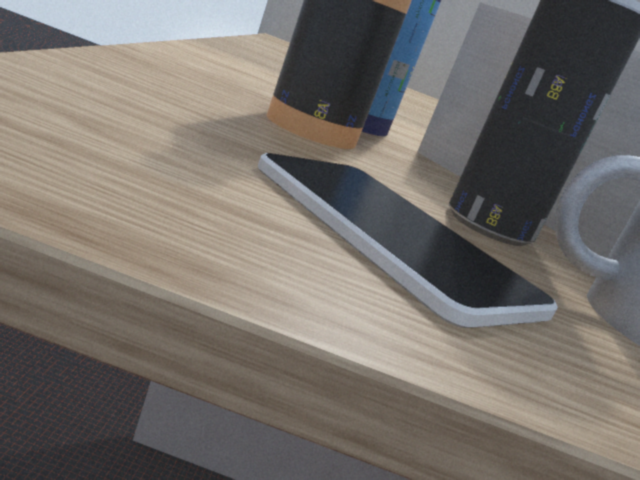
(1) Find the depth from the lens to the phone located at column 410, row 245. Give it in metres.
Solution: about 0.260 m
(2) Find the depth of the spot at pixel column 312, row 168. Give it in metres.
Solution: about 0.318 m
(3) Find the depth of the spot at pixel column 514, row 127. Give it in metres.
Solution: about 0.329 m
